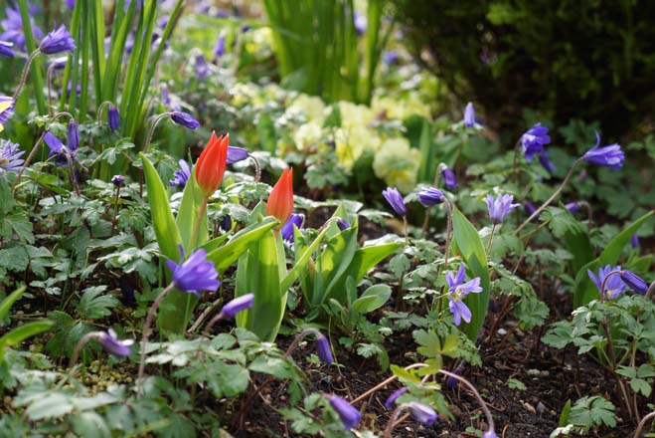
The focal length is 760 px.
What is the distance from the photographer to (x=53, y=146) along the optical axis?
2.04m

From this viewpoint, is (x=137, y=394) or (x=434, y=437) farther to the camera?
(x=434, y=437)

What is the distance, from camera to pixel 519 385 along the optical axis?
2102 mm

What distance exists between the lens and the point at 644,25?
10.9 ft

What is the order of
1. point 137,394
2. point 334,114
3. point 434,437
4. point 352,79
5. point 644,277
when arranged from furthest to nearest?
point 352,79 → point 334,114 → point 644,277 → point 434,437 → point 137,394

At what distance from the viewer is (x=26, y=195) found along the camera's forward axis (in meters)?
2.17

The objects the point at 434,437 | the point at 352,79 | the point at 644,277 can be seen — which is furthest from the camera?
the point at 352,79

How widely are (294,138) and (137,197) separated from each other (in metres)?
1.30

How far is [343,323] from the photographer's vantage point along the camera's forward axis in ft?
6.60

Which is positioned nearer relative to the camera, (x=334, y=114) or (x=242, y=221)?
(x=242, y=221)

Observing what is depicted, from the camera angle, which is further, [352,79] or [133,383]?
[352,79]

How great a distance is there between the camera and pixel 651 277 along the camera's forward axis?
2453mm

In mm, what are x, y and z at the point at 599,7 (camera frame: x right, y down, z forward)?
(1204, -933, 3369)

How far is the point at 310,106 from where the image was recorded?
11.6ft

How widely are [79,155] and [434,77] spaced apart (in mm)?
2620

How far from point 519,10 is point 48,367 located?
2649 millimetres

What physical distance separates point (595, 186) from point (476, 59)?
2.75 ft

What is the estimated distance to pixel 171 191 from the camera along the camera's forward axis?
2338mm

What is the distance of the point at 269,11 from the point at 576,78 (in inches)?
61.7

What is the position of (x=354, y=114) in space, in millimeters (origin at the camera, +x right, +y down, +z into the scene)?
(121, -468, 3432)

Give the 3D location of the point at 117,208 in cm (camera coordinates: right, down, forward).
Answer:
(-57, -3, 209)

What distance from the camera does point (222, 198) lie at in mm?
1932

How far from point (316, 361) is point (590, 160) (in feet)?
3.84
